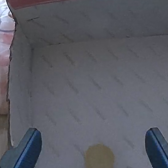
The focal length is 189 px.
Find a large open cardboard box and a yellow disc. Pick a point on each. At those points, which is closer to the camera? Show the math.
Large open cardboard box: pixel (119, 71), depth ≈ 22.3 cm
Yellow disc: pixel (99, 157), depth ≈ 17.7 cm
Depths: 17.7 < 22.3
Closer to the camera: yellow disc
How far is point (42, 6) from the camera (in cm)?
17.3
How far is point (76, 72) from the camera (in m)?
0.223
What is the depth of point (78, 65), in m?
0.227
